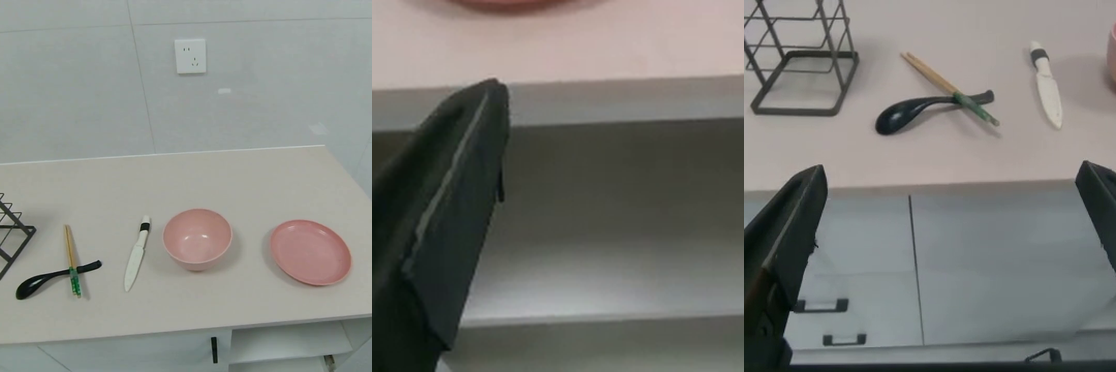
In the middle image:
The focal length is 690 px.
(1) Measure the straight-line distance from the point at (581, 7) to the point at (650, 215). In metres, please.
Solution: 0.360 metres
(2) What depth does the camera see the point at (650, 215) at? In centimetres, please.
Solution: 74.2 centimetres
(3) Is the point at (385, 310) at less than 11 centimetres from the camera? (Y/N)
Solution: Y
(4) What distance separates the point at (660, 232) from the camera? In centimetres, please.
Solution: 72.8 centimetres
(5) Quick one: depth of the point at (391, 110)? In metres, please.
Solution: 0.442 metres
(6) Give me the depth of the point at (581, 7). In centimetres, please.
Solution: 42.1 centimetres
